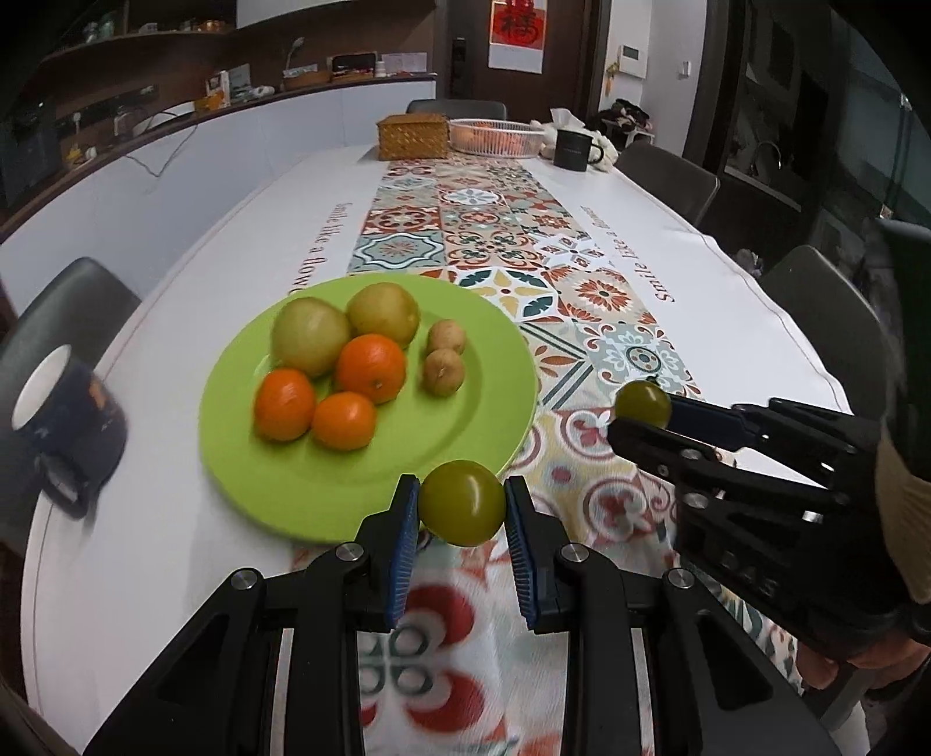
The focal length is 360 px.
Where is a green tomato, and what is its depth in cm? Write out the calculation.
Location: (460, 502)
Edges: (425, 478), (499, 527)
Apparent size = √((499 − 425)² + (527 − 478)²) = 89 px
Real size ≈ 2.8 cm
Depth = focal length × real size ÷ apparent size = 360 × 2.8 ÷ 89 = 11.3 cm
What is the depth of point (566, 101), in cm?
162.8
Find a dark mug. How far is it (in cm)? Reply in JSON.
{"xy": [574, 145], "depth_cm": 64.5}
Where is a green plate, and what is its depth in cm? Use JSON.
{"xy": [302, 489], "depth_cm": 16.7}
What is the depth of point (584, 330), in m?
0.281
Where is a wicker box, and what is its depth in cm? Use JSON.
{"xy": [412, 135], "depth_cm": 63.0}
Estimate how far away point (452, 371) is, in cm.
20.9
